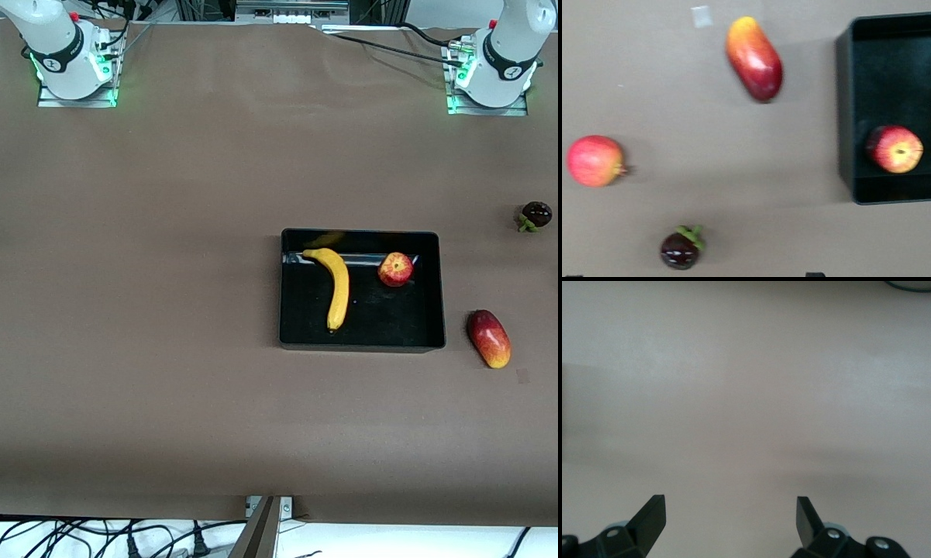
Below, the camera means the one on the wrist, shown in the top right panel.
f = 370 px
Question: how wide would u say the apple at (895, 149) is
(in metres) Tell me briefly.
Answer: Probably around 0.072 m.

